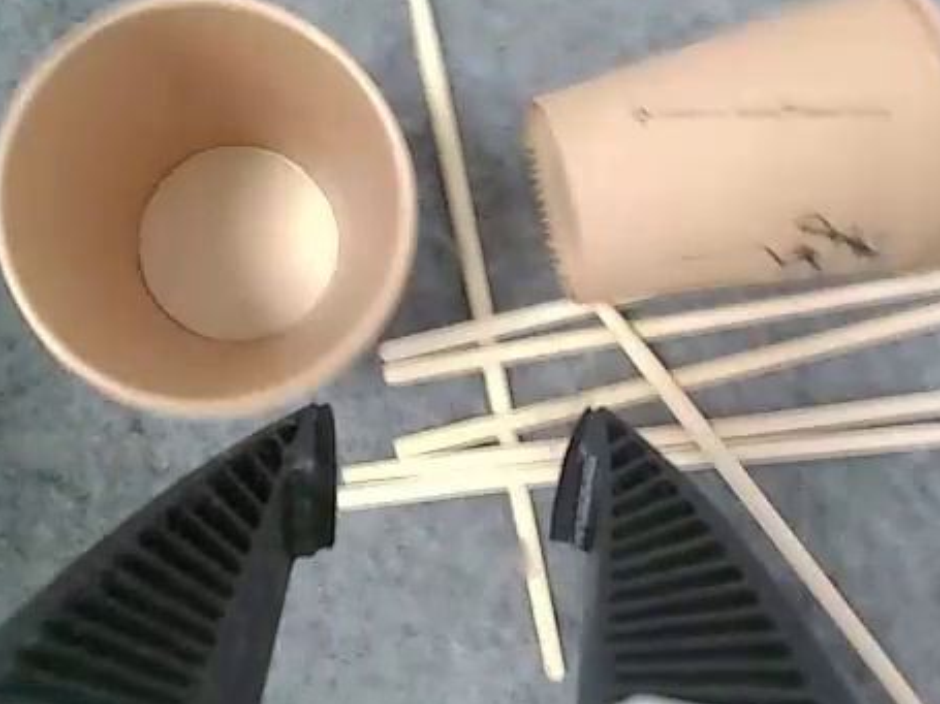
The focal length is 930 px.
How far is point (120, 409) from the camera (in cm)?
24.6
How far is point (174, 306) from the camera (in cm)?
24.7
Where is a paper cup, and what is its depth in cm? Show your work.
Position in the image: (804, 143)
Endpoints: (733, 30), (786, 277)
Span in pixels = sqrt((786 - 733)**2 + (277 - 30)**2) = 253 px
Real span ~ 5.9 cm
Depth = focal length * real span / span in pixels = 930 * 5.9 / 253 = 21.7 cm
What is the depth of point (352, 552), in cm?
25.1
